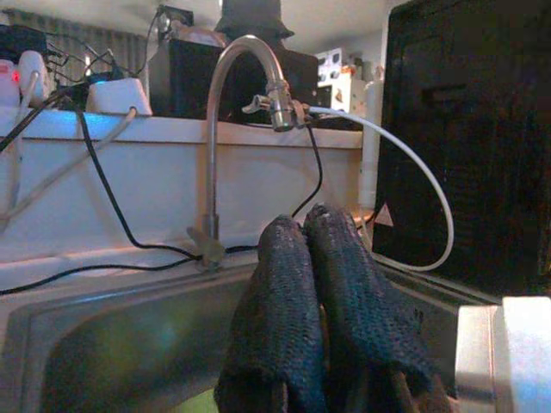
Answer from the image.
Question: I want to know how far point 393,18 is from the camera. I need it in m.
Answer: Around 0.580 metres.

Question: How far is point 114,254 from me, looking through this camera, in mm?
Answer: 516 millimetres from the camera.

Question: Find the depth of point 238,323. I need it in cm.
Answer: Depth: 6.4 centimetres.

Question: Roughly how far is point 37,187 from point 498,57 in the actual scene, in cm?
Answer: Approximately 62.9 centimetres.

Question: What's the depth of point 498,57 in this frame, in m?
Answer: 0.456 metres from the camera.

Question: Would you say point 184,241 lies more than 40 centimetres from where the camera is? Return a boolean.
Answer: True

